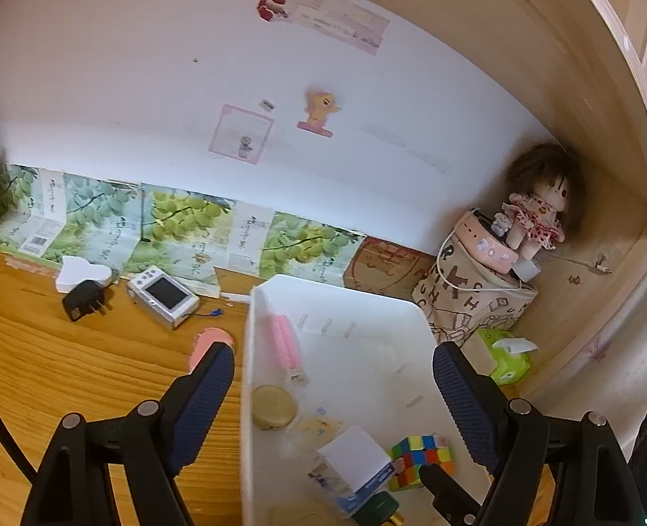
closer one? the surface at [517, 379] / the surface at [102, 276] the surface at [102, 276]
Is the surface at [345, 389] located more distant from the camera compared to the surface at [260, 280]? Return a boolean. false
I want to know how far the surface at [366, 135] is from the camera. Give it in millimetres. about 399 millimeters
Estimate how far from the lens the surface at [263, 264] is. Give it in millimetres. about 505 millimeters
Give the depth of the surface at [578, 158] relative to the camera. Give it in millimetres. about 413 millimeters
